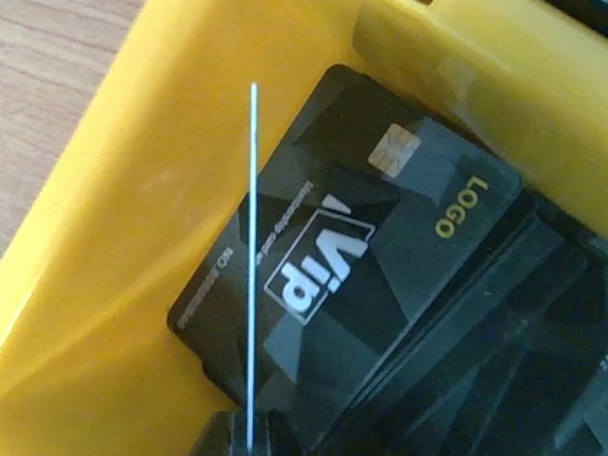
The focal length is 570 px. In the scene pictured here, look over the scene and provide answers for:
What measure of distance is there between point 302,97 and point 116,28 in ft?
0.247

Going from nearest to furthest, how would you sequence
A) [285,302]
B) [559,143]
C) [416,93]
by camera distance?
1. [559,143]
2. [416,93]
3. [285,302]

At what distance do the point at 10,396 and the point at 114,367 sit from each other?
0.031m

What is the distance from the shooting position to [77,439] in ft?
0.361

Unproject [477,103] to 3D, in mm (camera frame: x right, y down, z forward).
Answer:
(29, -21, 98)

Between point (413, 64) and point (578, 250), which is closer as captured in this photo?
point (413, 64)

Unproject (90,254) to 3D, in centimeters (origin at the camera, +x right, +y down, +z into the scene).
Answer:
(-4.2, 0.5, 10.7)

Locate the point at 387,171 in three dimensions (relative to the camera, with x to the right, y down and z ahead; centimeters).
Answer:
(1.9, -1.3, 13.6)

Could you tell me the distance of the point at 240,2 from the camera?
9.8cm

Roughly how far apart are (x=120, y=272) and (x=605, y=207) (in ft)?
0.307

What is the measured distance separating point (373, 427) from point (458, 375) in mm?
24

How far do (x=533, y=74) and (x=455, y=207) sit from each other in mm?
57

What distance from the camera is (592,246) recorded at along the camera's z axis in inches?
4.97

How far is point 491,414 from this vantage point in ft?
0.438

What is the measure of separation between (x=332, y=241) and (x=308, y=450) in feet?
0.177

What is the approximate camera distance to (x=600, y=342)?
12.8 centimetres

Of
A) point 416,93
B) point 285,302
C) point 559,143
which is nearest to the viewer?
point 559,143

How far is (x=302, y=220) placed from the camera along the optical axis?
0.466 ft

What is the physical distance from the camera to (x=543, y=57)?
7.5cm

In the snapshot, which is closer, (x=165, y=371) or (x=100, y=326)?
(x=100, y=326)

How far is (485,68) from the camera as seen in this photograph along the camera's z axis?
80 mm

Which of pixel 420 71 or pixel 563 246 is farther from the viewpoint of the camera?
pixel 563 246

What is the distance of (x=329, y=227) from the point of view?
14.0cm
